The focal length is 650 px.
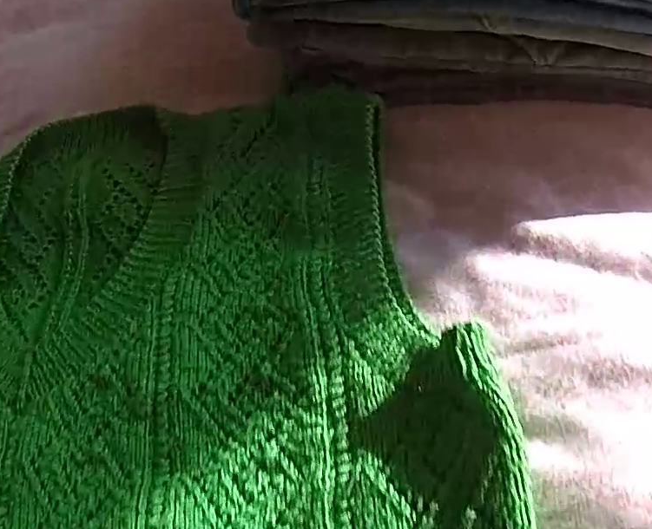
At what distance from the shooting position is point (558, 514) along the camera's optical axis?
19.4 cm

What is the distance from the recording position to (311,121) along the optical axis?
330mm

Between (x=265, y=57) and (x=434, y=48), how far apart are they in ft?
0.411

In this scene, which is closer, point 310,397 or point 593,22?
point 310,397

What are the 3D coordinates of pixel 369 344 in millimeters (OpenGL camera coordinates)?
(17, -31, -248)

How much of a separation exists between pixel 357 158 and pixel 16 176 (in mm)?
203

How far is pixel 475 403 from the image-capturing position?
211 millimetres

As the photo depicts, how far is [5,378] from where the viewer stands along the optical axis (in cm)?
27.0

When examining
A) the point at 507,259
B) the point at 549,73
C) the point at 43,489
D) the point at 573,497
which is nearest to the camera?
the point at 573,497

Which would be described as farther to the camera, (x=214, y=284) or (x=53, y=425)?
(x=214, y=284)

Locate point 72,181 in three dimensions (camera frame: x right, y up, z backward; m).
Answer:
(-0.137, 0.050, -0.334)

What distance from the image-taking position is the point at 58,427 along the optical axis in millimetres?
251

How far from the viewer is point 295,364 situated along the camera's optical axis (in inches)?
9.98

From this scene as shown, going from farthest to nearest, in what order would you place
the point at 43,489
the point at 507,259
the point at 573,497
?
the point at 507,259
the point at 43,489
the point at 573,497

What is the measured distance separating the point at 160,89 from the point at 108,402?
0.220 m

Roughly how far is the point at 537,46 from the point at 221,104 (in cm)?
18.3

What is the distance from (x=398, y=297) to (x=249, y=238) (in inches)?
3.21

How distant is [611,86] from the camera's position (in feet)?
1.002

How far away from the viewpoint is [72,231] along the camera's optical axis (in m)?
0.328

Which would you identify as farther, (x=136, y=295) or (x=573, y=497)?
(x=136, y=295)

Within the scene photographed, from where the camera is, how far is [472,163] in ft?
1.011

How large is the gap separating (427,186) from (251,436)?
0.479ft

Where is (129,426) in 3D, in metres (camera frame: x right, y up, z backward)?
(-0.080, -0.063, -0.248)
